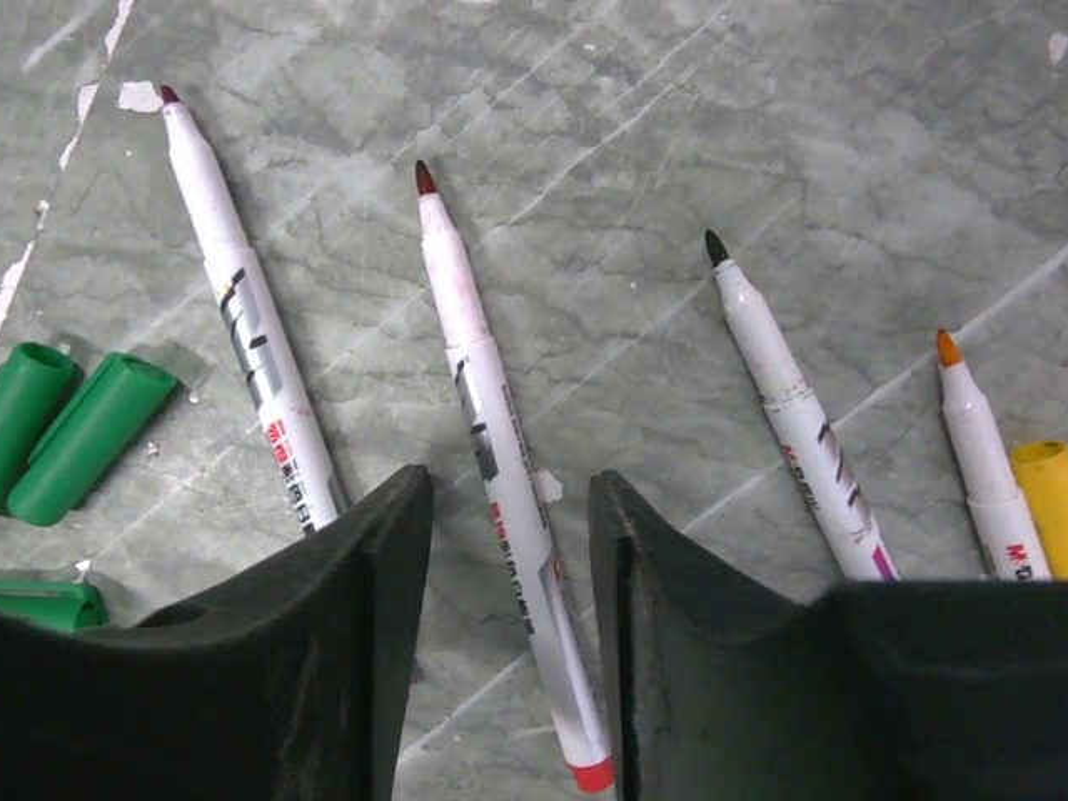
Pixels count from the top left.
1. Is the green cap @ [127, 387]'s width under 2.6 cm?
Yes.
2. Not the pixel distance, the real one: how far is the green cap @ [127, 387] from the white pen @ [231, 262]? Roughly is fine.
Estimated: 3 cm.
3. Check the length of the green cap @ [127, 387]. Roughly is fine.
That's around 4 cm.
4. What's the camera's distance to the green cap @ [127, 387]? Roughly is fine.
Somewhere near 14 cm.
